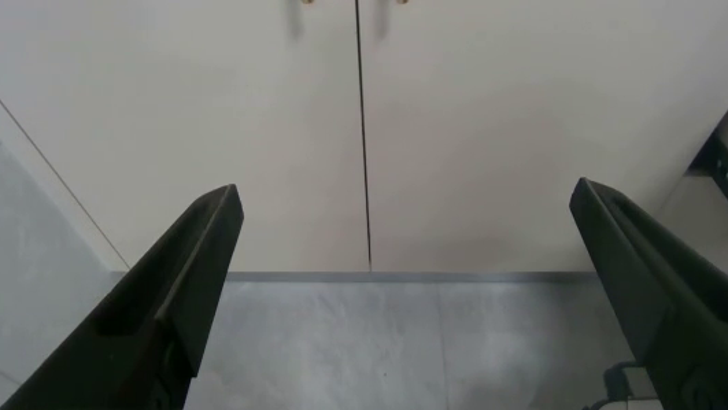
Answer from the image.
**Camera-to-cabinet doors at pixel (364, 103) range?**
45.7 cm

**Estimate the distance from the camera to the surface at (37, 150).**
52.0 cm

